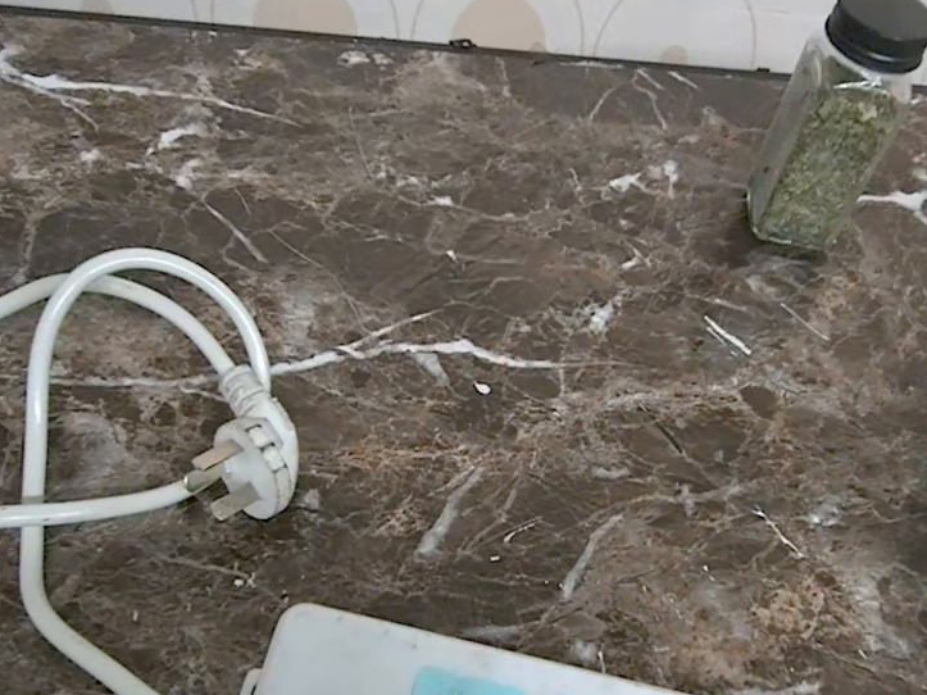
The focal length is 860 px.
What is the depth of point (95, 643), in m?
0.28
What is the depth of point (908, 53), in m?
0.35
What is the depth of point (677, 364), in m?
0.38
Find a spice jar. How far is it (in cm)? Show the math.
Location: (846, 98)
Edges: (784, 93), (890, 140)
Span in the image = √((890 - 784)² + (140 - 93)²) = 116 px
Physical span ≈ 5.0 cm
Distance from the camera = focal length · physical span / span in the image = 860 · 5.0 / 116 = 37.1 cm
